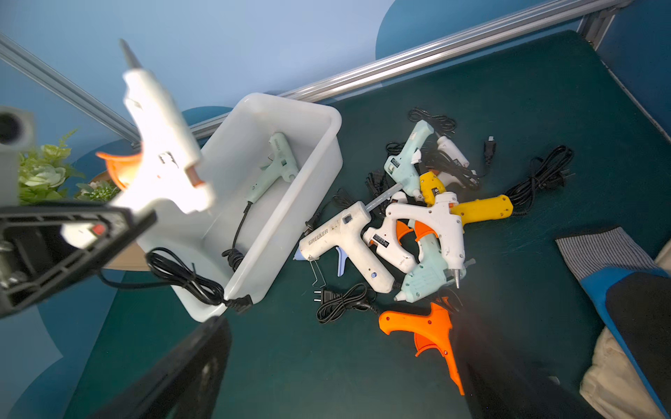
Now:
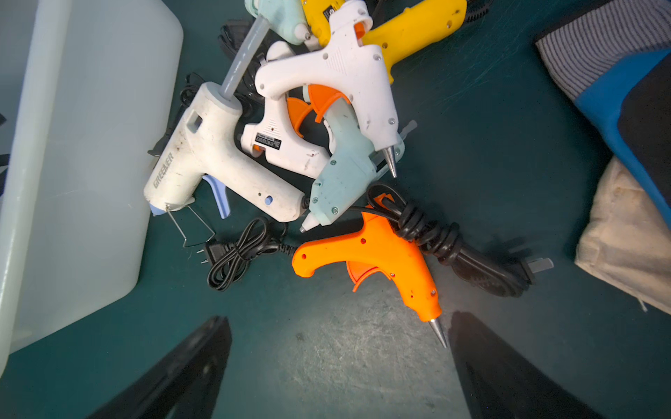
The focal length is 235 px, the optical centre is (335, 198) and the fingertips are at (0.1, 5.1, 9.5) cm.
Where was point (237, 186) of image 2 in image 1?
[357, 260]
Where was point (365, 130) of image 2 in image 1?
[444, 255]
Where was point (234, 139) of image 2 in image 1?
[360, 233]
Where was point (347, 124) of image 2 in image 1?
[432, 247]
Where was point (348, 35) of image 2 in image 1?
[445, 206]
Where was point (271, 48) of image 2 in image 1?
[396, 193]
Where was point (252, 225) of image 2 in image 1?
[356, 287]
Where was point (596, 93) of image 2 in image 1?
[591, 281]
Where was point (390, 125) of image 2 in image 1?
[460, 258]
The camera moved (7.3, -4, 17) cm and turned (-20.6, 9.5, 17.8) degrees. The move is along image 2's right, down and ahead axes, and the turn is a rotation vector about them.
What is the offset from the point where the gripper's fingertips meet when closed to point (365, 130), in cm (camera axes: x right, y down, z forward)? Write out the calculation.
Same point in image 1: (444, 255)
Lens distortion: small
With the camera's turn undone = (444, 255) rotated by (20.6, -9.5, -17.8) degrees = (399, 141)
Disparity in x = 399 - 365 = 34 px
Pixels from centre = 399 - 335 = 64 px
Depth = (focal length * move right - pixels from centre * move ahead) / disparity = (235 * 7.3 - 64 * 17) / 34 = (1715.5 - 1088) / 34 = 627.5 / 34 = 18.5 cm
Right of the camera ~ 2.3 cm
Down from the camera ~ -4.9 cm
From the fingertips = (right, down, depth) - fingertips = (2.3, -4.9, 18.5) - (0.1, 5.1, 9.5) = (2.2, -10.0, 9.0) cm
Is that point where the fingertips would close? no
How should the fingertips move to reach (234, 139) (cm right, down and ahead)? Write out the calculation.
Same point in image 1: (360, 233)
Lens distortion: small
With the camera's turn undone = (360, 233) rotated by (20.6, -9.5, -17.8) degrees = (318, 145)
Disparity in x = 318 - 234 = 84 px
Pixels from centre = 318 - 335 = -17 px
Depth = (focal length * move right - pixels from centre * move ahead) / disparity = (235 * 7.3 - (-17) * 17) / 84 = (1715.5 - (-289)) / 84 = 2004.5 / 84 = 23.9 cm
Right of the camera ~ -10.3 cm
Down from the camera ~ -5.6 cm
From the fingertips = (right, down, depth) - fingertips = (-10.3, -5.6, 23.9) - (0.1, 5.1, 9.5) = (-10.4, -10.7, 14.4) cm
Is that point where the fingertips would close? no
